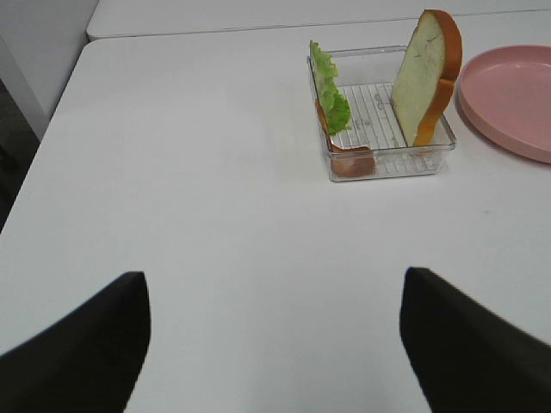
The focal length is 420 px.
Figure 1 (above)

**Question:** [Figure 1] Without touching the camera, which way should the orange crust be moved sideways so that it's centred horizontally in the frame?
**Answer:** left

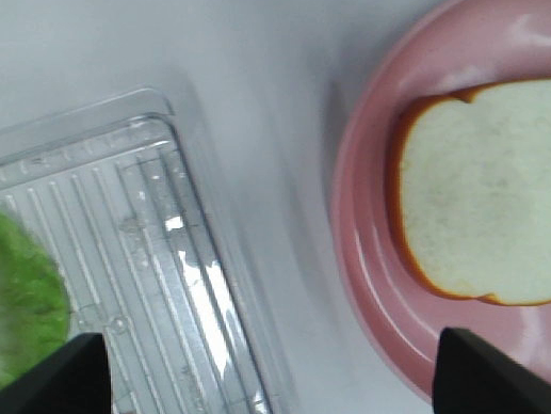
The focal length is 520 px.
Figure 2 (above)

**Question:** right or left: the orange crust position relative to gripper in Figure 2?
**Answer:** right

